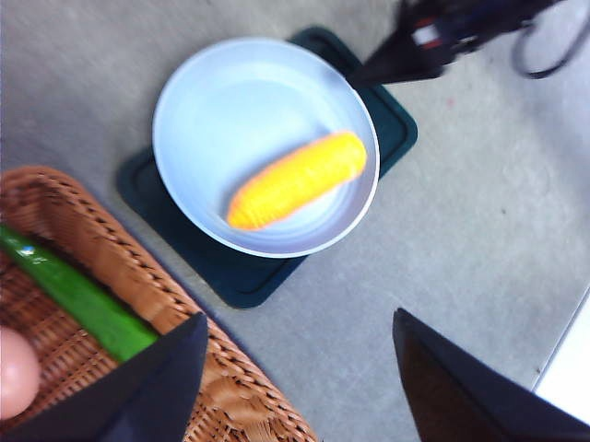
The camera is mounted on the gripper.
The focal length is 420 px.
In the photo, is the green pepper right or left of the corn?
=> left
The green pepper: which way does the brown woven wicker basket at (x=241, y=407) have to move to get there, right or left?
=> left
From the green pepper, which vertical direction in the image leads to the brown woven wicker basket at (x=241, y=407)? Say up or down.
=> down
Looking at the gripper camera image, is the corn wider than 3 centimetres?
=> yes
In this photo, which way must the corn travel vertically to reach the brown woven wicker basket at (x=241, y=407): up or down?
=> down
